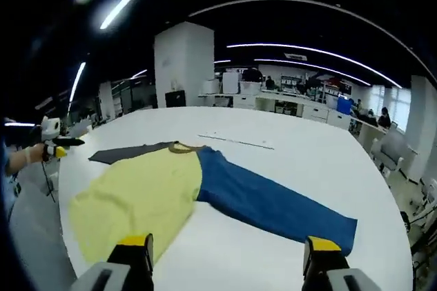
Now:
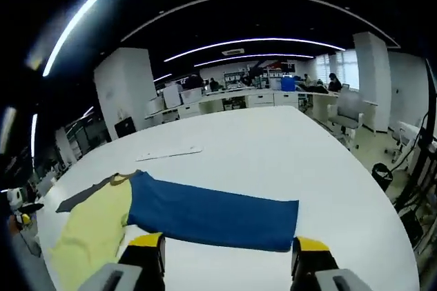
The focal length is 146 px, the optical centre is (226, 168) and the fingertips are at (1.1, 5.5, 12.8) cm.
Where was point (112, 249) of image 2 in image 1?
[173, 222]
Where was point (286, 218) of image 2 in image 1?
[347, 233]
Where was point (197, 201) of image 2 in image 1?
[278, 196]
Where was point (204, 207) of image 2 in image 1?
[285, 204]
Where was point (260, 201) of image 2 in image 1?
[329, 212]
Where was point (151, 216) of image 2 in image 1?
[228, 197]
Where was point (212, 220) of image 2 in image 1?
[292, 217]
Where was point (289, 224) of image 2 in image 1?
[349, 239]
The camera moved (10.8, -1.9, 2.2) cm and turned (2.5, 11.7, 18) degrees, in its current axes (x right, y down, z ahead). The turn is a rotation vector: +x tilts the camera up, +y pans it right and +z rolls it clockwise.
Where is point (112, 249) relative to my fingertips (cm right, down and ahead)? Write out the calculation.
Match in image 1: (173, 222)
Lens distortion: too large to triangulate
Estimated depth ≈ 17.0 cm
Right of the camera ≈ -20.2 cm
Down from the camera ≈ 14.4 cm
Offset = (right, down, depth) − fingertips = (-20.2, 14.4, 17.0) − (1.1, 5.5, 12.8) = (-21.3, 8.9, 4.2) cm
Between the fingers? no
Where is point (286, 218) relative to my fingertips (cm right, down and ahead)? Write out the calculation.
Match in image 1: (347, 233)
Lens distortion: too large to triangulate
Estimated depth ≈ 18.3 cm
Right of the camera ≈ 8.4 cm
Down from the camera ≈ 7.0 cm
Offset = (right, down, depth) − fingertips = (8.4, 7.0, 18.3) − (1.1, 5.5, 12.8) = (7.3, 1.5, 5.5) cm
Between the fingers? no
